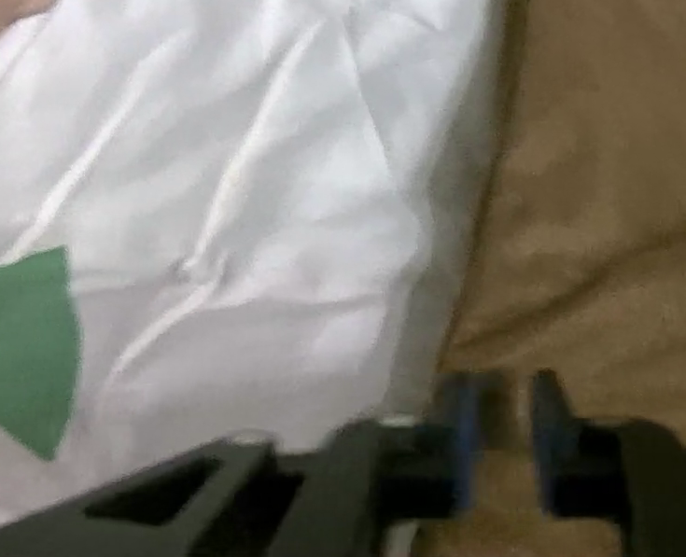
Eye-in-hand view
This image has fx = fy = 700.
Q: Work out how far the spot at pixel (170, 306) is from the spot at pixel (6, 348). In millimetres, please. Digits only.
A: 54
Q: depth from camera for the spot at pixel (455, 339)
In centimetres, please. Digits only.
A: 18.8
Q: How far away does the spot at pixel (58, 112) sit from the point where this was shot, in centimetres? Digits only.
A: 24.2
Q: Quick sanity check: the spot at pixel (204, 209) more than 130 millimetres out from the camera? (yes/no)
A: yes
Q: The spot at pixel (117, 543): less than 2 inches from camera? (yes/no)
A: no
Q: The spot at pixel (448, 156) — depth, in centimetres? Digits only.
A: 23.5
